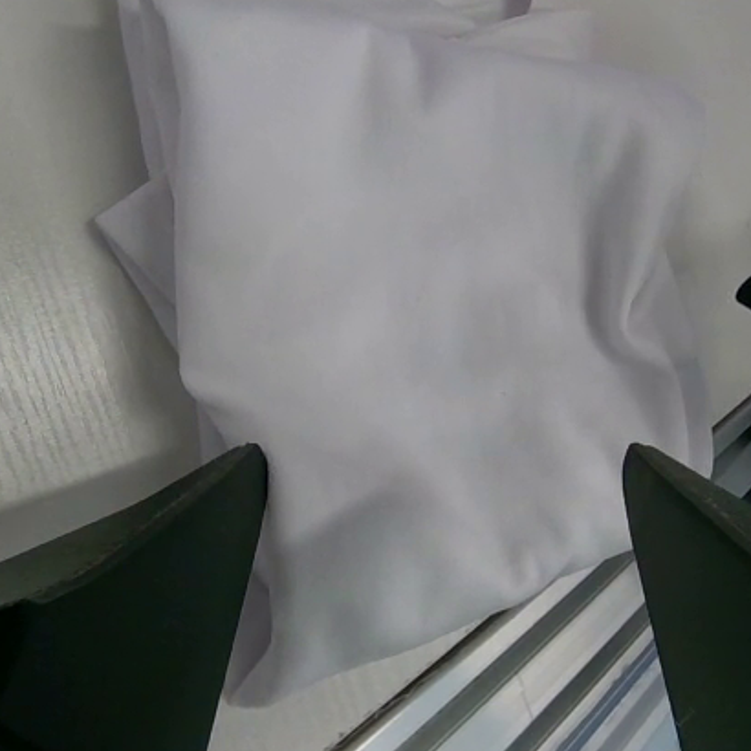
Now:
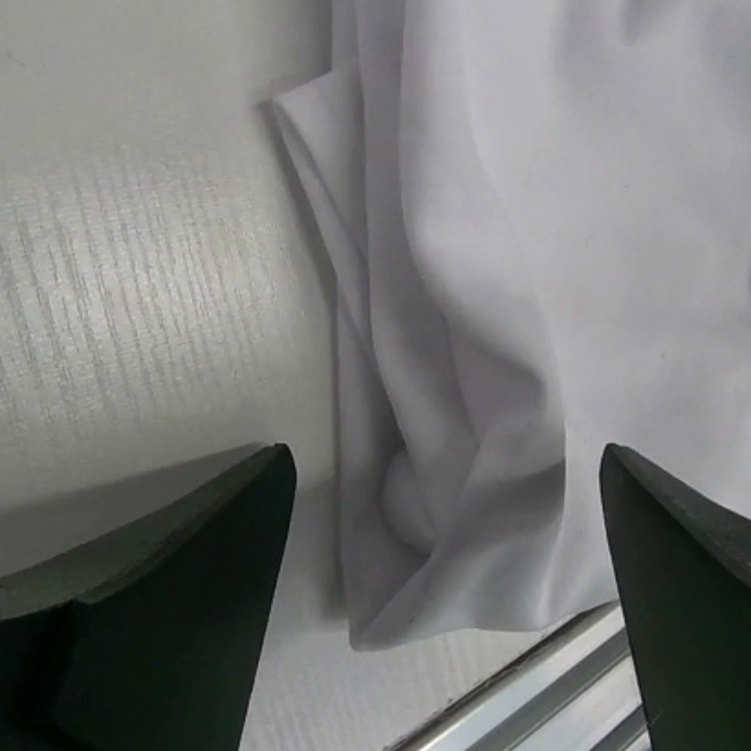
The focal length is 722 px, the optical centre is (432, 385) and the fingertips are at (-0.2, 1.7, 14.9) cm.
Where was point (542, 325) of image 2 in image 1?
[382, 384]
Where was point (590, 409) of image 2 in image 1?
[439, 450]
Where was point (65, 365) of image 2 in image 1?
out of view
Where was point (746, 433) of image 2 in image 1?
[592, 449]
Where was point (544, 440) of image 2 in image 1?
[396, 485]
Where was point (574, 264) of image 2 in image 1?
[413, 318]
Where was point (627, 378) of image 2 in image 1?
[477, 413]
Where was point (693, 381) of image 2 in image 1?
[535, 410]
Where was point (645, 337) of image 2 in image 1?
[485, 378]
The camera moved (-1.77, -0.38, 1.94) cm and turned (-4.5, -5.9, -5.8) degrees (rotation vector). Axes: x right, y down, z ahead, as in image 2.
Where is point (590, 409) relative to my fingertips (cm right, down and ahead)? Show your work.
Same point in image 1: (439, 450)
Lens distortion: small
With the camera's turn undone = (439, 450) rotated by (4.5, 5.9, 5.8) degrees = (510, 398)
Parallax in x = 510 − 590 = -80 px
Pixels from centre = 510 − 432 = 78 px
Depth = (focal length × move right − pixels from centre × move ahead) / parallax = (722 × (-1.77) − 78 × 1.94) / (-80) = (-1277.94 − 151.32) / (-80) = -1429.26 / (-80) = 17.9 cm
Right of the camera = (x − centre x) × depth / focal length = (590 − 432) × 17.9 / 722 = 3.9 cm
Down from the camera = (y − centre y) × depth / focal length = (409 − 385) × 17.9 / 722 = 0.6 cm
From the fingertips = (right, down, depth) − fingertips = (3.9, 0.6, 17.9) − (-0.2, 1.7, 14.9) = (4.1, -1.1, 3.0) cm
Is that point where the fingertips would close? no
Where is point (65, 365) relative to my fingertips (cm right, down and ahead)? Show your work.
Same point in image 1: out of view, so can't triangulate
Estimated depth ≈ 13.1 cm
Right of the camera = (x − centre x) × depth / focal length = (65 − 432) × 13.1 / 722 = -6.7 cm
Down from the camera = (y − centre y) × depth / focal length = (365 − 385) × 13.1 / 722 = -0.4 cm
From the fingertips = (right, down, depth) − fingertips = (-6.7, -0.4, 13.1) − (-0.2, 1.7, 14.9) = (-6.5, -2.1, -1.8) cm
Is that point where the fingertips would close? no
